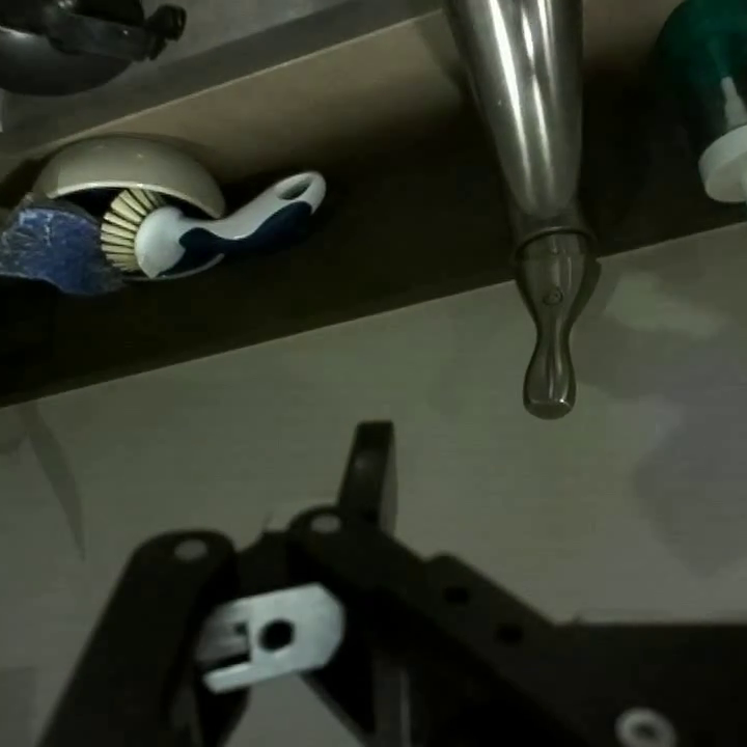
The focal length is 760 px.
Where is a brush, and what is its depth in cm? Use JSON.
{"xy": [163, 245], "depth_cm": 52.6}
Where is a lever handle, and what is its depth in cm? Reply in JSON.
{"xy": [555, 263], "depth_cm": 41.6}
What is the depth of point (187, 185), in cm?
50.7
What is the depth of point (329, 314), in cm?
57.7
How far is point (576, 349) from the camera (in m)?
0.526
